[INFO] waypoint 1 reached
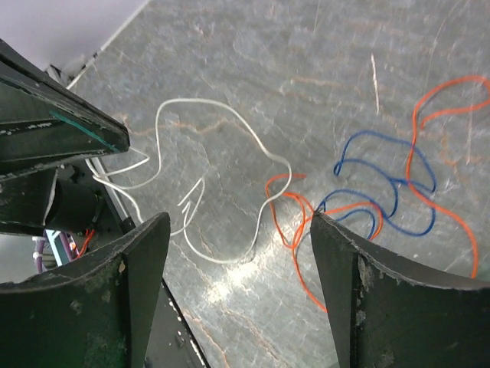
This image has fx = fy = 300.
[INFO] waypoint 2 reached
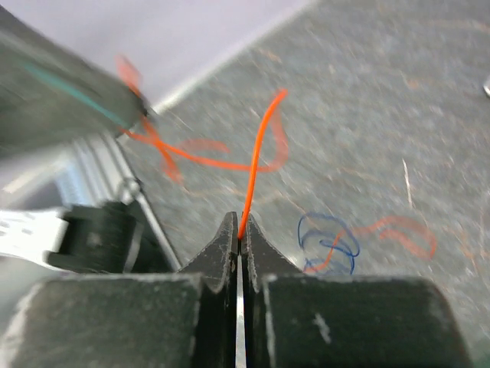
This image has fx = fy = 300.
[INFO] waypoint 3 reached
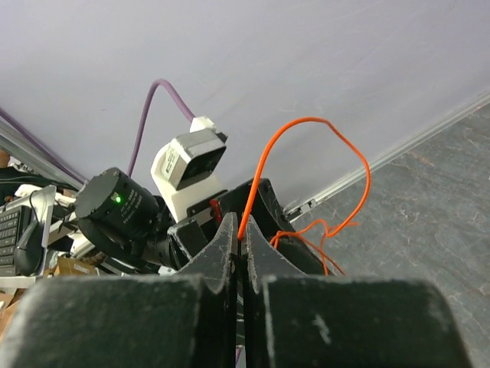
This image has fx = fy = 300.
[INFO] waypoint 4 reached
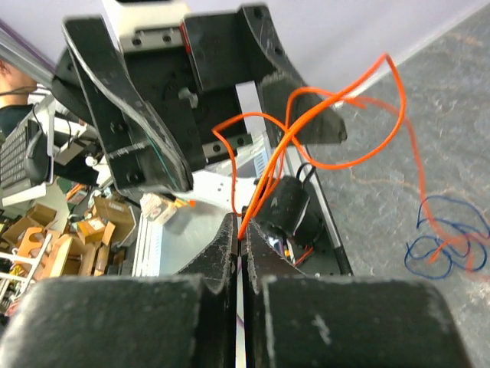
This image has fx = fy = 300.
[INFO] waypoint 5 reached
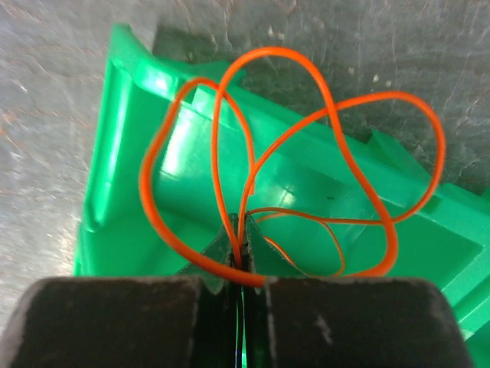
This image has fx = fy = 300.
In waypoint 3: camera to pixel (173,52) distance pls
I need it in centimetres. It's 51.6 cm away.
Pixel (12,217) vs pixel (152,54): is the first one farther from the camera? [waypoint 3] yes
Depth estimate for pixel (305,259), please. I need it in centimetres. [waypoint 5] I'd estimate 20.7 cm.
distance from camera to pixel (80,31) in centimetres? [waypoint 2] It's roughly 46.1 cm from the lens.
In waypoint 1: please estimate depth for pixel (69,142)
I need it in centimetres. 16.5 cm, roughly.
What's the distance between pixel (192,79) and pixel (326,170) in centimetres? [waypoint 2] Approximately 31.7 cm.
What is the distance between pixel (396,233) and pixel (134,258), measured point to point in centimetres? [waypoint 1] About 23.7 cm apart.
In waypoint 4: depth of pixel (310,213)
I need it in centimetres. About 48.9 cm from the camera.
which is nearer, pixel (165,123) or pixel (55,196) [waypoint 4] Pretty sure it's pixel (165,123).
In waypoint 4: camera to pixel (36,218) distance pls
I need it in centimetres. It's 400.0 cm away.
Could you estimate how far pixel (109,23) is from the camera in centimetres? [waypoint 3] Somewhere near 47.4 cm.
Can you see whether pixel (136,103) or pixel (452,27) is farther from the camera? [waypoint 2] Farther: pixel (452,27)
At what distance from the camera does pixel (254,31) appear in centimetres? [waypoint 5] The camera is 15.7 cm from pixel (254,31).
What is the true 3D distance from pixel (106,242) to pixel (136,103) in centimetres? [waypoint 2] ~24.8 cm
